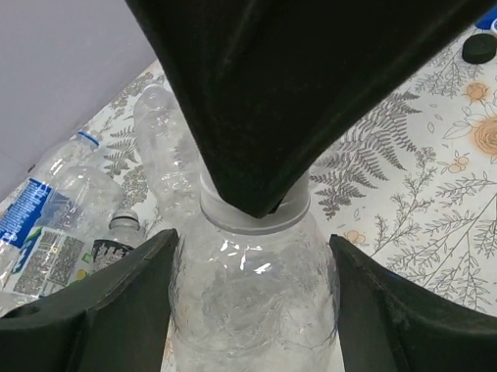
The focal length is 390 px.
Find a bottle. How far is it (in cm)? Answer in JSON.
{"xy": [256, 286], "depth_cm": 11.0}
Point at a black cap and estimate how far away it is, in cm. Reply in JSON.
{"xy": [477, 50], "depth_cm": 36.7}
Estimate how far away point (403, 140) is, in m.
0.36
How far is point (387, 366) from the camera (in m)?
0.08
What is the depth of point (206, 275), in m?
0.11
